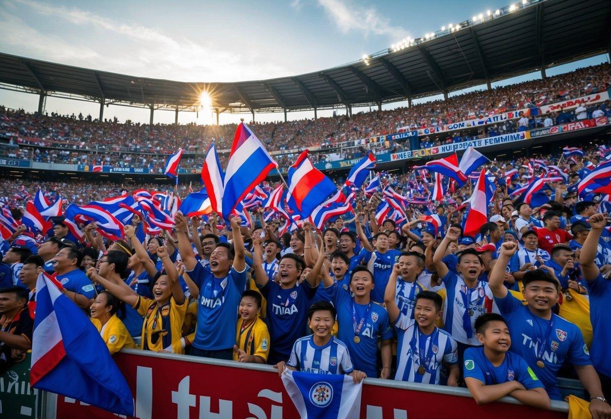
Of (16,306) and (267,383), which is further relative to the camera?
(16,306)

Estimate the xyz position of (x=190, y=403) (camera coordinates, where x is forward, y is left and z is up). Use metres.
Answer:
(2.66, 0.94, -1.59)

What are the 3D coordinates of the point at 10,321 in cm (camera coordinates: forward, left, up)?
(337, 306, -116)

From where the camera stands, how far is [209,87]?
3662 centimetres

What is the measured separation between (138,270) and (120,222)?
2.92 m

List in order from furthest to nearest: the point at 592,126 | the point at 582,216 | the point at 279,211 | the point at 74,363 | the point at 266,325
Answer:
the point at 592,126
the point at 279,211
the point at 582,216
the point at 266,325
the point at 74,363

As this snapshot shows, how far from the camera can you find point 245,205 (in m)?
9.85

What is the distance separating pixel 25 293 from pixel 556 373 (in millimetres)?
5081

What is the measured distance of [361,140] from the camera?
105ft

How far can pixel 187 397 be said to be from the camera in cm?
267

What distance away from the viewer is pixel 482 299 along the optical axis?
326cm

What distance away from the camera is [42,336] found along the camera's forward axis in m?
2.68

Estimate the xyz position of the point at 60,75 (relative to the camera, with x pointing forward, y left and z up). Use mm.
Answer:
(32438, 24469, 13367)

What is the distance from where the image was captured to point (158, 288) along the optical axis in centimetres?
337

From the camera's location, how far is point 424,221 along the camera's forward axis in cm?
787

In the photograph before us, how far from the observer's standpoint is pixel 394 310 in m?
3.04

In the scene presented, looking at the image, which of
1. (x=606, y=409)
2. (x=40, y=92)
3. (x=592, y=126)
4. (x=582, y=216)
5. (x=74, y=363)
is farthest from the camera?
(x=40, y=92)

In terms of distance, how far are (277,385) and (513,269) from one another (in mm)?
3800

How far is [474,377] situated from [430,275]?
6.55ft

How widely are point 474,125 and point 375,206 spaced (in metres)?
18.4

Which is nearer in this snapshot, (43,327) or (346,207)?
(43,327)

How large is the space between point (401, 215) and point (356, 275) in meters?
5.90

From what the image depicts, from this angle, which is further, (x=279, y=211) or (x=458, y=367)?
(x=279, y=211)
